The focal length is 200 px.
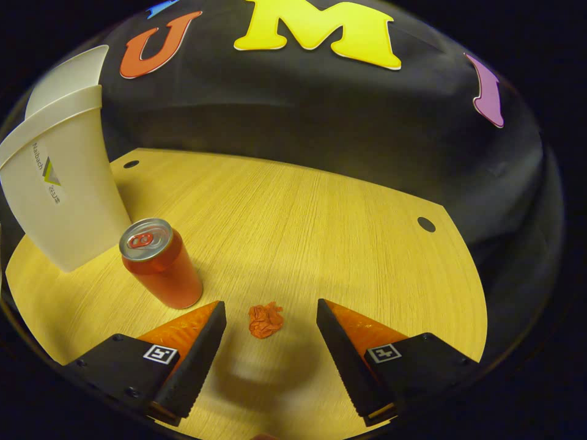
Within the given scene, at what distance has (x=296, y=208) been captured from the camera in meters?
0.369

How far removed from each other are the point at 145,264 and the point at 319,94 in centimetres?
44.1

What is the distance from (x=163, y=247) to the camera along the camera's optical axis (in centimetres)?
12.7

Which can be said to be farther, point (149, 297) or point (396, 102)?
point (396, 102)

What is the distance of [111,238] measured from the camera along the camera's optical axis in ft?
0.688

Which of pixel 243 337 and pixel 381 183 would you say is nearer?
pixel 243 337

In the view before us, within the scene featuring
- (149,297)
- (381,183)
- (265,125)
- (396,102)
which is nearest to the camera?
(149,297)

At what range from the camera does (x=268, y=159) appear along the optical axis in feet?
1.652

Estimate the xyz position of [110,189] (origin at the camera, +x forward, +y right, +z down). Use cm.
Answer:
(18.8, -26.4, -5.6)

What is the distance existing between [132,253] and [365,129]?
47.4 centimetres

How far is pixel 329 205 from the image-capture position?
39.2 cm

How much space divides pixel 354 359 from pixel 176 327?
10.7 centimetres

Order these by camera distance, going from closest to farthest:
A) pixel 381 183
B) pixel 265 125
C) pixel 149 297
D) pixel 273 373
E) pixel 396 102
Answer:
1. pixel 273 373
2. pixel 149 297
3. pixel 396 102
4. pixel 265 125
5. pixel 381 183

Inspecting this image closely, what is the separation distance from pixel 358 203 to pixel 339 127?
0.199 meters

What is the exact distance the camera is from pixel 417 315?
0.217 m

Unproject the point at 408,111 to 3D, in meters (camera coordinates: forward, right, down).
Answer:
(0.309, 0.262, -0.270)

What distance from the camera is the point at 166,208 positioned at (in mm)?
318

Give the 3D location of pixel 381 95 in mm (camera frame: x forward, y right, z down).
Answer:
(300, 194, -297)

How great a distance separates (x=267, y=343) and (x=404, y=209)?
436mm

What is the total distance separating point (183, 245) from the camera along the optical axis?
0.509 ft

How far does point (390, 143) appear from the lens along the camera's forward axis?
39.0 cm

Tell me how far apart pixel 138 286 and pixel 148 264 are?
0.437 ft

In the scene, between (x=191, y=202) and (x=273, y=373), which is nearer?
(x=273, y=373)
